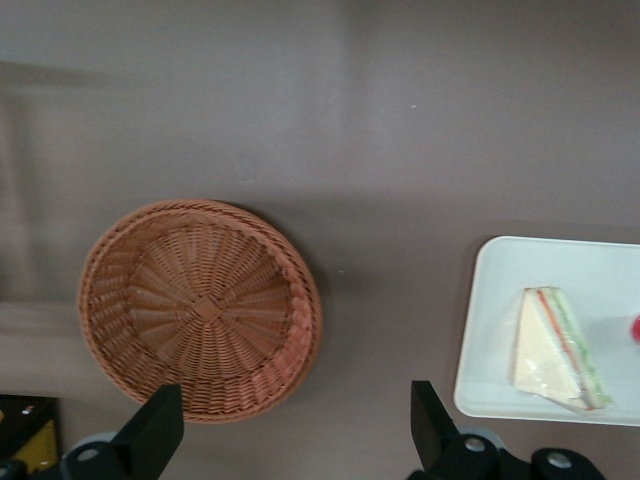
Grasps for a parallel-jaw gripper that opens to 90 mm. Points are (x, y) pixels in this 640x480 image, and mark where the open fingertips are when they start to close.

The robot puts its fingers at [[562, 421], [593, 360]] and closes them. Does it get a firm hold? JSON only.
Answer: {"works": false, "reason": "slips"}

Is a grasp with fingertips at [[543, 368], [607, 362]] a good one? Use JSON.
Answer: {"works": true}

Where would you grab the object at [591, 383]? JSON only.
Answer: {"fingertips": [[541, 401], [614, 381]]}

